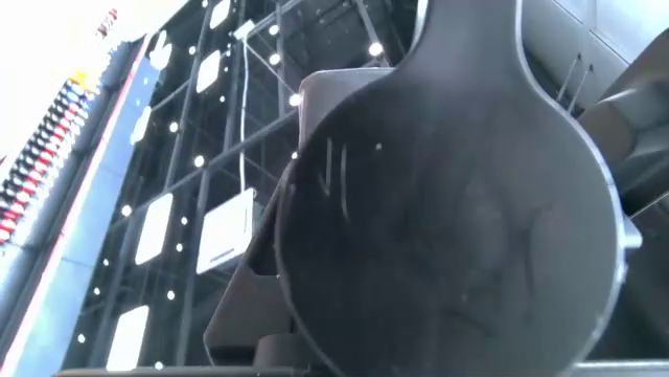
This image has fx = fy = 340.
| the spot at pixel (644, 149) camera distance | 6 inches |
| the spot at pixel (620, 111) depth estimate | 6 inches |
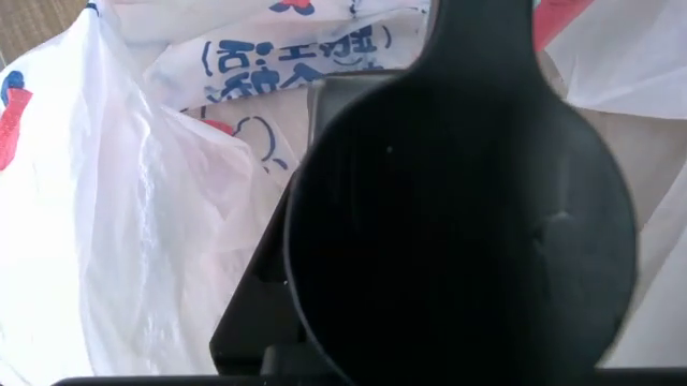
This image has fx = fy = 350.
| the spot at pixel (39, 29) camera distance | 8 inches |
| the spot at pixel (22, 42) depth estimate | 8 inches |
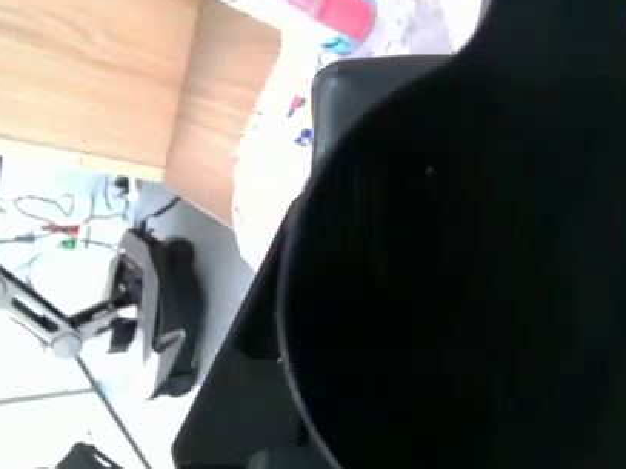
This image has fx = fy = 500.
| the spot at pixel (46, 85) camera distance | 25 inches |
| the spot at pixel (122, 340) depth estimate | 92 inches |
